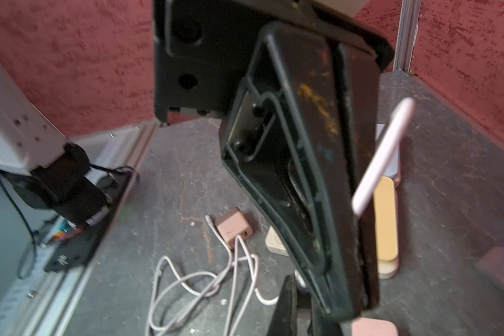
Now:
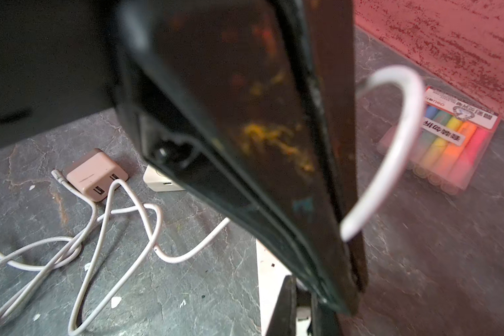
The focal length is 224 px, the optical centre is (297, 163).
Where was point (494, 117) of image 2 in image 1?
out of view
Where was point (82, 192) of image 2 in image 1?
[225, 240]
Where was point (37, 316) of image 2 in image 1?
[192, 330]
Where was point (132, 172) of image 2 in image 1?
[255, 229]
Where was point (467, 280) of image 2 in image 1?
out of view
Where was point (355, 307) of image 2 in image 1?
on the gripper
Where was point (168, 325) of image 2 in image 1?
out of view
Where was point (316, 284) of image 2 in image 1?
on the gripper
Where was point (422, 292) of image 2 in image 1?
out of view
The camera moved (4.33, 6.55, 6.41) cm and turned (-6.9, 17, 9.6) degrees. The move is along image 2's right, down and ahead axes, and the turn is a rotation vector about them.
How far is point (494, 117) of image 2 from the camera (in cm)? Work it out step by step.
Same point in image 1: out of view, so can't triangulate
Estimated depth ≈ 27.5 cm
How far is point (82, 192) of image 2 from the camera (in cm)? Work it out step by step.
Same point in image 1: (225, 240)
Lens distortion: small, but non-square pixels can throw off triangulation
Estimated depth ≈ 23.2 cm
